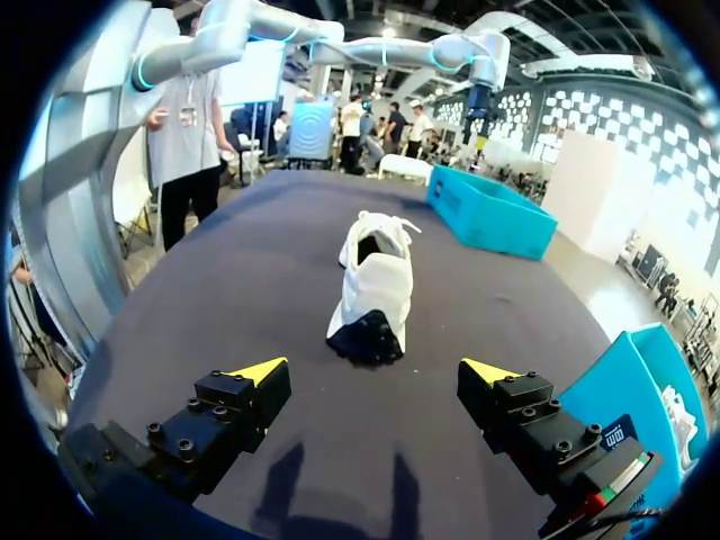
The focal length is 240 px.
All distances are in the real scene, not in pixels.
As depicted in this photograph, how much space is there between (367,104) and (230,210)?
3.334 metres

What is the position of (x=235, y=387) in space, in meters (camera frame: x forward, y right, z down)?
(0.068, -0.051, 0.040)

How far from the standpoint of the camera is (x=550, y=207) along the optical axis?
4.546 m

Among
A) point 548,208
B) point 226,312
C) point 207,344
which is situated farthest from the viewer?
point 548,208

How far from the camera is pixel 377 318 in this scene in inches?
8.31

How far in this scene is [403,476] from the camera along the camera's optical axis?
0.152 m

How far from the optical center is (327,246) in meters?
0.439

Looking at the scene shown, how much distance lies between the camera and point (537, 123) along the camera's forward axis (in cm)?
456.4

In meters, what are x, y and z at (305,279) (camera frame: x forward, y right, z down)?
(0.350, -0.107, 0.005)

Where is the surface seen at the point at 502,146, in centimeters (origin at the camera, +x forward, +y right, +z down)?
(560.3, 379.6, -388.8)

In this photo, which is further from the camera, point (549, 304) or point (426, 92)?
point (426, 92)

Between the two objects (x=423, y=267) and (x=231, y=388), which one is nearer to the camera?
(x=231, y=388)

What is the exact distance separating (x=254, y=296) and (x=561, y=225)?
612.9cm

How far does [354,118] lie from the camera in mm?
2956

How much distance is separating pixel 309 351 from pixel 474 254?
0.432m

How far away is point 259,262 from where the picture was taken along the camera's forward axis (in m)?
0.363

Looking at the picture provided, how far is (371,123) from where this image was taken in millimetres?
3050

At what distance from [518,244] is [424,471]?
0.590 m

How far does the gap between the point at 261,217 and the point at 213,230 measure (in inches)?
4.80

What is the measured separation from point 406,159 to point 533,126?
6167 mm

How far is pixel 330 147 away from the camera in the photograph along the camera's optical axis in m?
3.029

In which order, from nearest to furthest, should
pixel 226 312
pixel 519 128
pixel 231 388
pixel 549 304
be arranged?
pixel 231 388 < pixel 226 312 < pixel 549 304 < pixel 519 128
